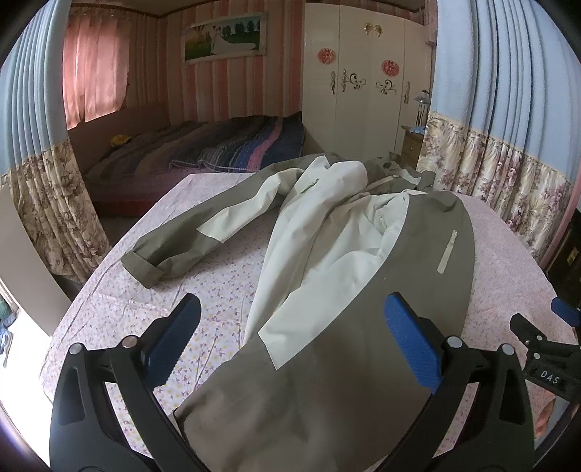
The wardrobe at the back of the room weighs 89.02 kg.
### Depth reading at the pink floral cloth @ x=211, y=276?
32.9 centimeters

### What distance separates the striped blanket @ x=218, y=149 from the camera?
152.4 centimeters

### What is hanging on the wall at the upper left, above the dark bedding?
A framed picture

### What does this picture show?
A two-tone garment lies spread out on a patterned bed in a bedroom, with black gripper jaws in the foreground.

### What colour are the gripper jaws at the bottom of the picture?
Black

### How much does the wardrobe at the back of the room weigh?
The wardrobe weighs 89.02 kg.

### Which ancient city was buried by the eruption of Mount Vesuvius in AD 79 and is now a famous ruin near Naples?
The city was Pompeii.

